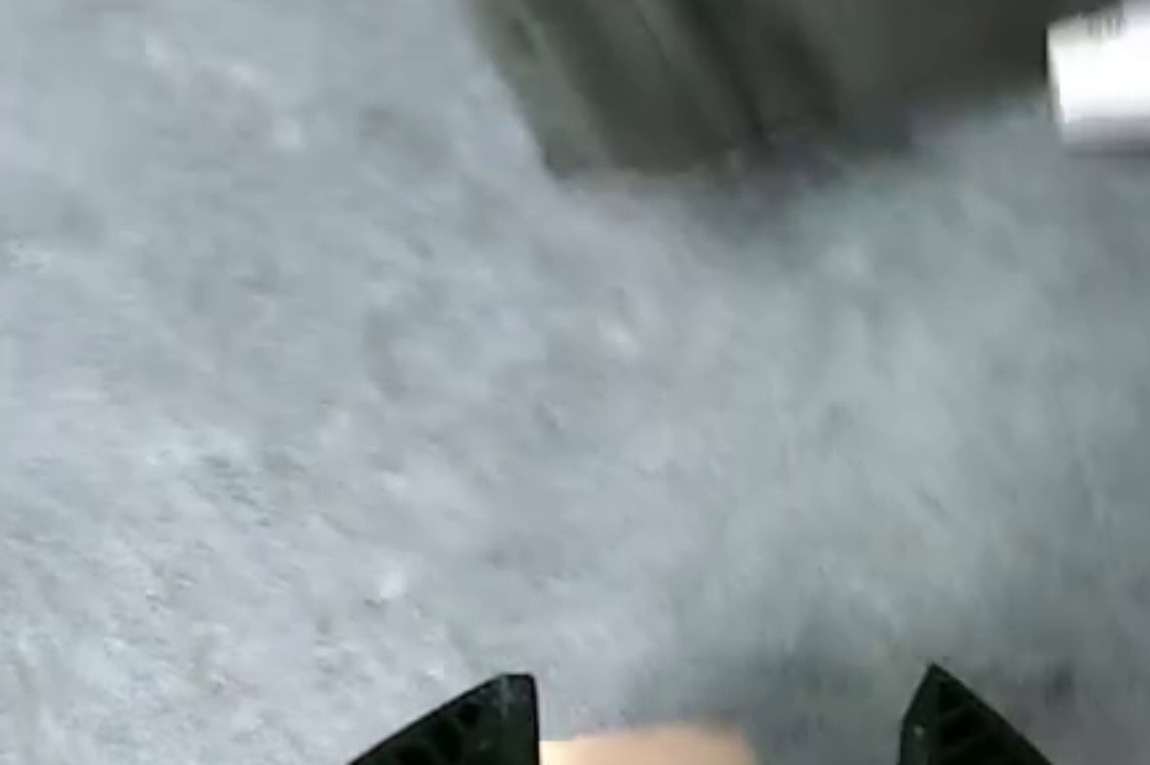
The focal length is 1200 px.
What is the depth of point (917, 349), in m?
0.181
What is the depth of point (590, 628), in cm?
20.4
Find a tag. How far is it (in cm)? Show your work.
Pixel: (1114, 65)
Endpoints: (1115, 6), (1115, 150)
Span in the image = 150 - 6 = 144 px
True span: about 1.9 cm
Depth = focal length * true span / span in the image = 1200 * 1.9 / 144 = 15.8 cm
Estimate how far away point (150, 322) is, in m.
0.179
